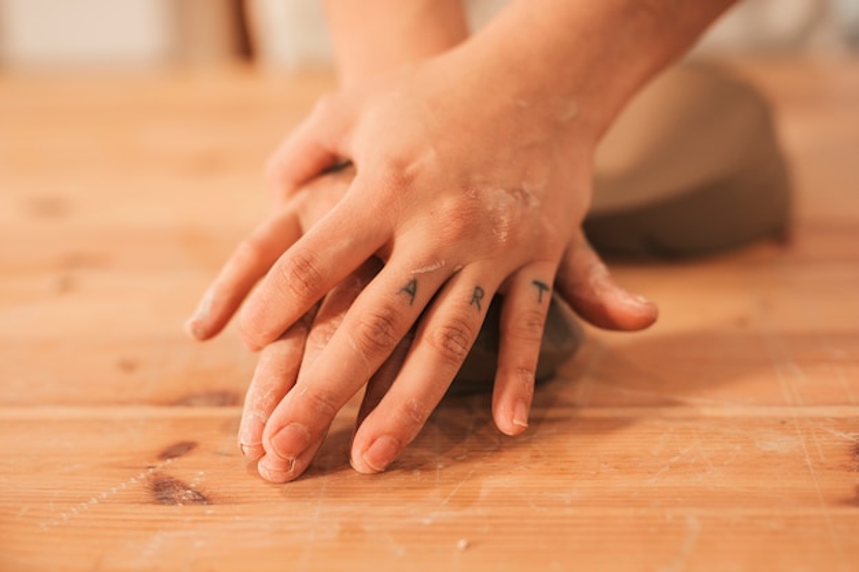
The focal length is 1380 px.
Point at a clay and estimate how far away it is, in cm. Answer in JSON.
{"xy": [668, 191], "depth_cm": 66.8}
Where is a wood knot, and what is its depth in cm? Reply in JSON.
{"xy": [174, 491], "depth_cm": 52.0}
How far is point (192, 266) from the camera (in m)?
0.700
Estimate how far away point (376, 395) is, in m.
0.533
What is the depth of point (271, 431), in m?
0.512
